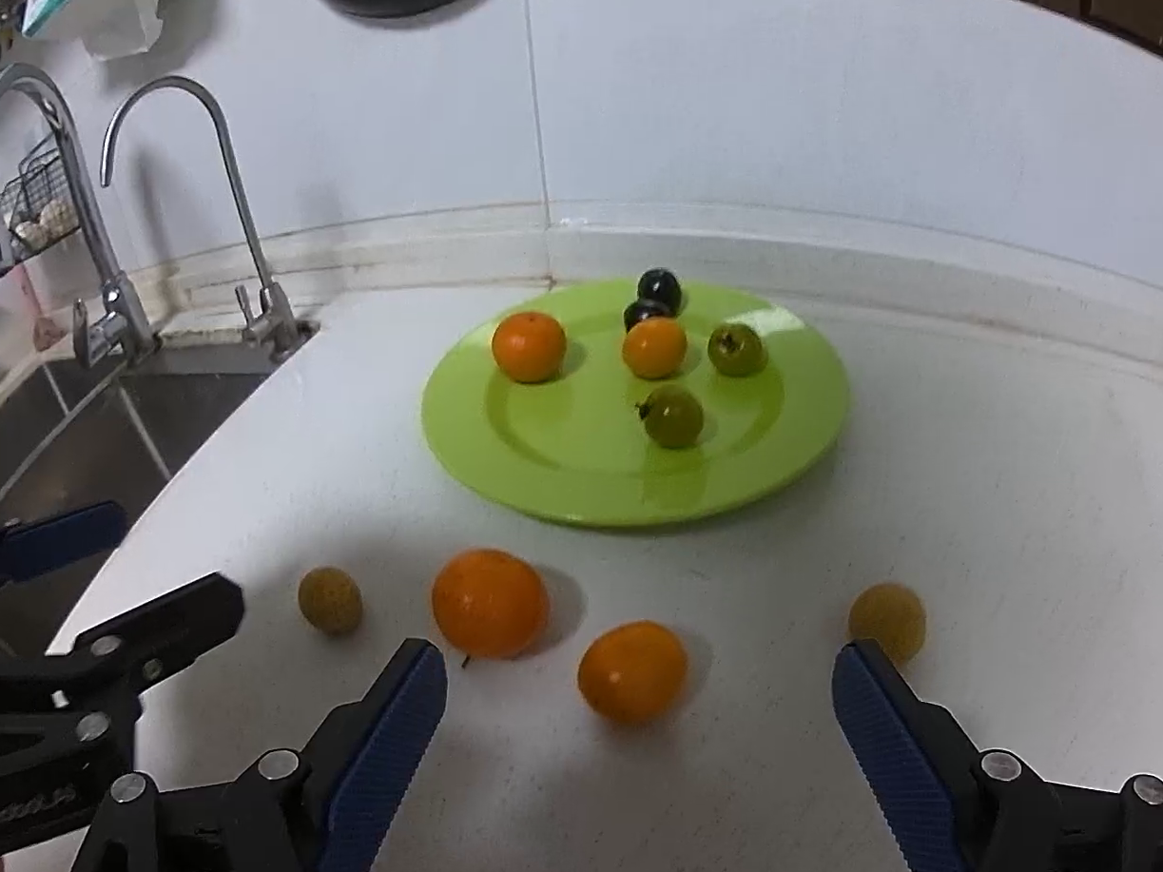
To bring the green plate located at <534, 482> over to the small orange located at <630, 669>, does the robot need to move it down or up in the image? Answer in JSON.
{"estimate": "down"}

Is the small orange located at <630, 669> narrow enough for the fingers, given they open to 2 centimeters? Answer in JSON.
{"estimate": false}

is the green plate located at <534, 482> farther from the camera than the small orange located at <630, 669> or closer? one word please
Answer in JSON.
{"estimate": "farther"}

